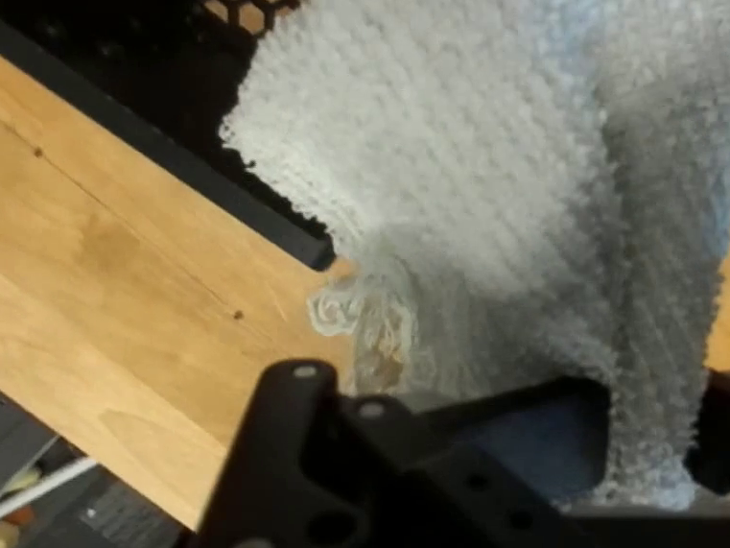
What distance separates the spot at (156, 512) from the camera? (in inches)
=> 66.2
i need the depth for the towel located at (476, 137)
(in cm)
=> 12.3
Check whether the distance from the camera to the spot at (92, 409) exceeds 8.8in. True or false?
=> True
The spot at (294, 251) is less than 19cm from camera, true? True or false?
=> False
